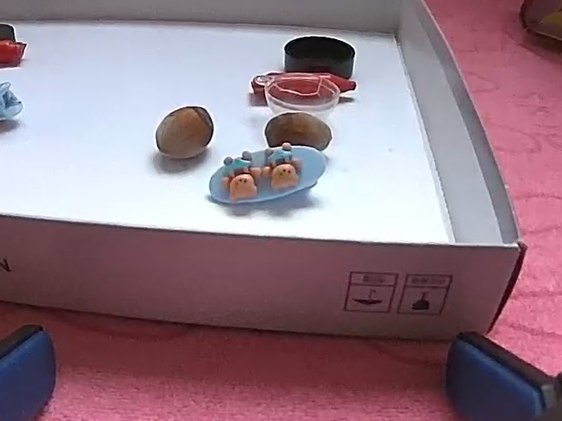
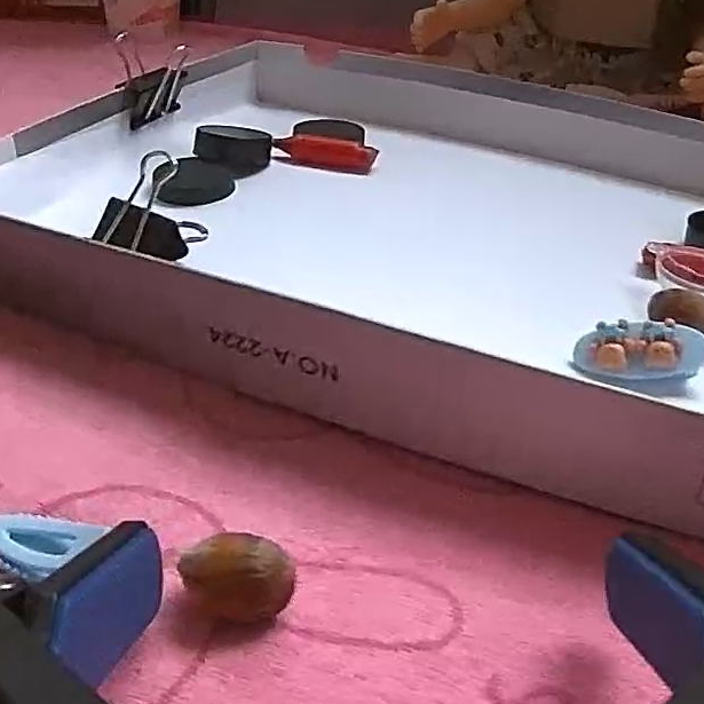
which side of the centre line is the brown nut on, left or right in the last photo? left
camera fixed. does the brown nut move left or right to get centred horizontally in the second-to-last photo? right
